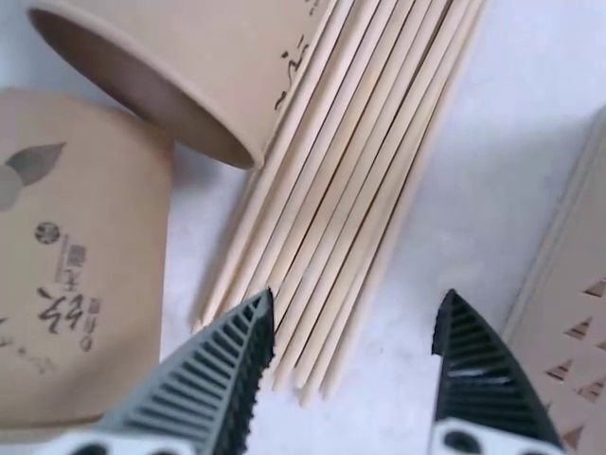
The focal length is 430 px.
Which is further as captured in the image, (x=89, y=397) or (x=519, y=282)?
(x=519, y=282)

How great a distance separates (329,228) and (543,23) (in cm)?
10.8

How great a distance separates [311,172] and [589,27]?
116mm

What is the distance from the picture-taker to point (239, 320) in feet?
0.374

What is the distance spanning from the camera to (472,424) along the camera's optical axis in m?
0.081

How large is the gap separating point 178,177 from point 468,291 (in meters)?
0.117

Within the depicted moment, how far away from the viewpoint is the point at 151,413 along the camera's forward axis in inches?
3.33

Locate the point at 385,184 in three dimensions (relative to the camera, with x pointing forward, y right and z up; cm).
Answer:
(15.8, 3.4, 1.4)

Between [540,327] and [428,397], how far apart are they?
4.9cm

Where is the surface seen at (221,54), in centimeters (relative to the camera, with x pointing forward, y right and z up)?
(9.6, -1.6, 3.8)

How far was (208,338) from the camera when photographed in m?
0.104

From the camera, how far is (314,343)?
0.525 feet

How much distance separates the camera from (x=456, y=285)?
165mm

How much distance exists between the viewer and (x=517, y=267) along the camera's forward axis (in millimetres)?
166

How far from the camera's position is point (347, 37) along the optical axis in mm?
154

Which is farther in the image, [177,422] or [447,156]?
[447,156]

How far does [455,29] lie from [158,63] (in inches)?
4.61

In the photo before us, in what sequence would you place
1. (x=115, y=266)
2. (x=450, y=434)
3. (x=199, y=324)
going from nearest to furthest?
(x=450, y=434) → (x=115, y=266) → (x=199, y=324)

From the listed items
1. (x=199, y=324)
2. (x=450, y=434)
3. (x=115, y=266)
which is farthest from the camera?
(x=199, y=324)

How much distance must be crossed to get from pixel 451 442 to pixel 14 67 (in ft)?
0.559

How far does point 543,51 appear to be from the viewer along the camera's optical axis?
15.8cm

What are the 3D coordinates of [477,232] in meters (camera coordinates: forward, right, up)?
(0.164, 0.069, -0.003)

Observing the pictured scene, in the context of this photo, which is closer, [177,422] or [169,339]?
[177,422]
